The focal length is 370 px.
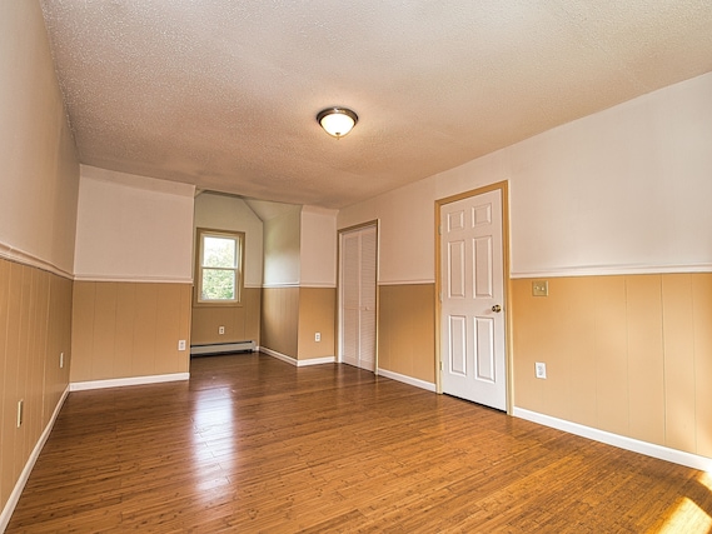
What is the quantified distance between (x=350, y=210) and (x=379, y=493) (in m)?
4.00

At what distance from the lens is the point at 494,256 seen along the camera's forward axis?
327 centimetres

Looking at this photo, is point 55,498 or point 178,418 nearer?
point 55,498

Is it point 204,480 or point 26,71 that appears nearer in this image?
point 26,71

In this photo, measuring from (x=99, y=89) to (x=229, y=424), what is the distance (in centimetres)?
250

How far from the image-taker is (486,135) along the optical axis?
9.80 feet

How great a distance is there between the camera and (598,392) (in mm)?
2525

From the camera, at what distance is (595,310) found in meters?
2.56

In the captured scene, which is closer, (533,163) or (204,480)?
(204,480)

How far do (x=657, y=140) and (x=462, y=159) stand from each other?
60.0 inches

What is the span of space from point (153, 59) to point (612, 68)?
2.63m

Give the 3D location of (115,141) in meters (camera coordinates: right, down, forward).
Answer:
(-2.10, -1.09, 3.26)

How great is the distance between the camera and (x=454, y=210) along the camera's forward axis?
12.2 feet

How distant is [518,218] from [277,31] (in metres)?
2.30

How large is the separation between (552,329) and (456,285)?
102 centimetres

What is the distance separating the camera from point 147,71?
7.28ft

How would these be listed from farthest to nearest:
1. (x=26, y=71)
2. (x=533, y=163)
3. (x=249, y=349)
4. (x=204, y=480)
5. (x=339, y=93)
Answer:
(x=249, y=349) > (x=533, y=163) > (x=339, y=93) > (x=204, y=480) > (x=26, y=71)

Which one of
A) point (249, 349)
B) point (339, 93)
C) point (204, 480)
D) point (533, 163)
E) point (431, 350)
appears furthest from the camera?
point (249, 349)

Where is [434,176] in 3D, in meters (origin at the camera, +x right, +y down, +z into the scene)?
(0.85, -0.97, 3.96)

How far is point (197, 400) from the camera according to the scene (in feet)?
11.5

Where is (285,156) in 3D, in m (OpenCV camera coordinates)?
(-0.67, -1.05, 3.53)

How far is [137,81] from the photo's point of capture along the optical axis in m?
2.33

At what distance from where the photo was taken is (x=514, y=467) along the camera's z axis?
214cm
